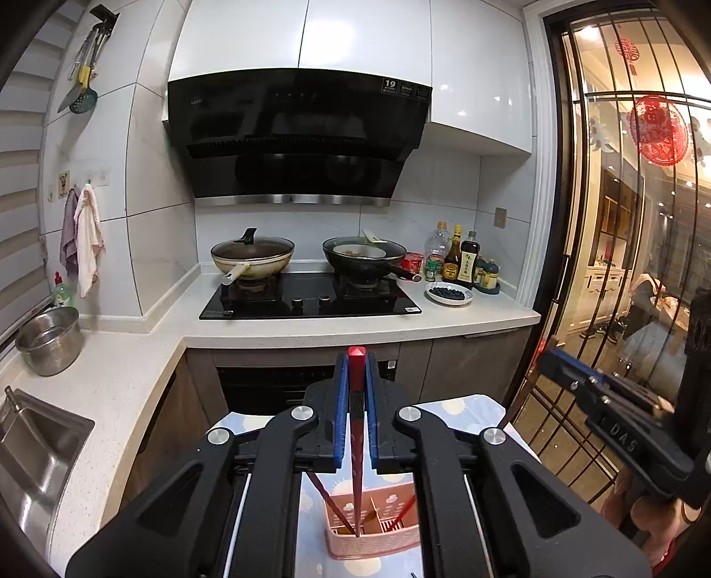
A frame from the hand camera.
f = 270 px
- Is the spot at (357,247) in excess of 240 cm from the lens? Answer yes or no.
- no
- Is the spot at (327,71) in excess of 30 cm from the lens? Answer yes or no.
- yes
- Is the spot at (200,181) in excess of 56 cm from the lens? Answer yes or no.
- yes
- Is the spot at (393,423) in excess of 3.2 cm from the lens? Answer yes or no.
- yes
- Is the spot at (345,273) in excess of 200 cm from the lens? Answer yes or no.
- no
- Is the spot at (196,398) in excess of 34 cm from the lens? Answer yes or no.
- yes
